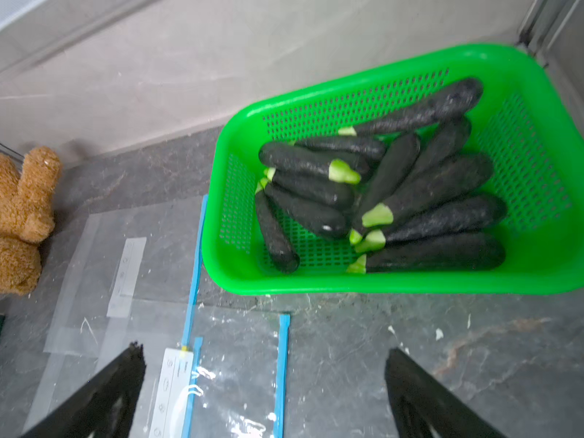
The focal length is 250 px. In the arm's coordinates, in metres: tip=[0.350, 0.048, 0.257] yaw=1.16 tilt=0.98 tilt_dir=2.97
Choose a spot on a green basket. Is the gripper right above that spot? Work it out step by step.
Green basket: at (422, 288)
Where the gripper would land: (332, 358)
Offset right in the picture ≈ 0.092 m
Offset up in the picture ≈ 0.052 m
Picture right, in the arm's axes = (cos(yaw), sin(yaw)) = (cos(1.16), sin(1.16)) = (0.399, 0.917)
Picture up, in the arm's axes = (-sin(yaw), cos(yaw)) = (-0.917, 0.399)
Move = offset right × picture right + offset up × picture up = 0.092 × (0.399, 0.917) + 0.052 × (-0.917, 0.399) = (-0.011, 0.105) m
Target = tip + move = (0.350, 0.048) + (-0.011, 0.105) = (0.339, 0.153) m
Distance to move = √((-0.011)² + 0.105²) = 0.106 m
Lined up (within 0.02 m)? 0.106 ≥ 0.02, so no
